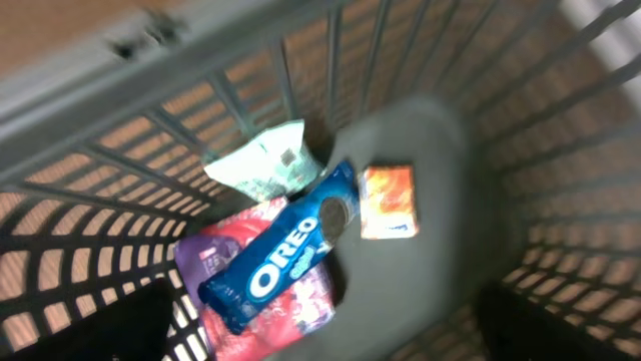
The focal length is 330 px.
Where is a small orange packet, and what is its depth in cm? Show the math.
Location: (388, 210)
Edges: (386, 166), (390, 237)
Span in the image = sqrt((390 - 386)**2 + (237 - 166)**2) = 71 px
True span ~ 7.6 cm
Distance from the camera = focal length * true span / span in the image = 330 * 7.6 / 71 = 35.3 cm
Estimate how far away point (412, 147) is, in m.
0.376
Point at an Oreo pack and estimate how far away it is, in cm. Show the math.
Location: (290, 247)
Edges: (216, 312), (355, 186)
Span in the image = sqrt((355 - 216)**2 + (312 - 186)**2) = 188 px
True span ~ 18.4 cm
Distance from the camera = focal length * true span / span in the image = 330 * 18.4 / 188 = 32.3 cm
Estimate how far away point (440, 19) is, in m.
0.245
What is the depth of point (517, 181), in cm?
34.0
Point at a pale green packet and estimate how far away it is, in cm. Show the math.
Location: (270, 168)
Edges: (224, 183), (308, 150)
Span in the image = sqrt((308 - 224)**2 + (183 - 150)**2) = 90 px
True span ~ 7.5 cm
Distance from the camera = focal length * true span / span in the image = 330 * 7.5 / 90 = 27.5 cm
